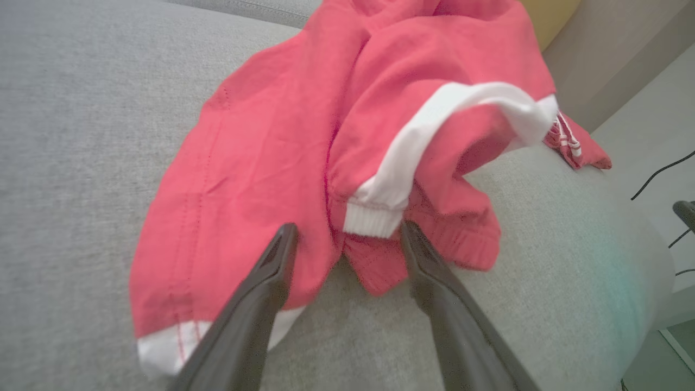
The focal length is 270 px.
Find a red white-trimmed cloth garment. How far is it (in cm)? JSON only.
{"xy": [336, 140], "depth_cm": 10.4}
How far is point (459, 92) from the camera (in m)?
0.085
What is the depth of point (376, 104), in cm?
10.6
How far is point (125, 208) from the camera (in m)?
0.108
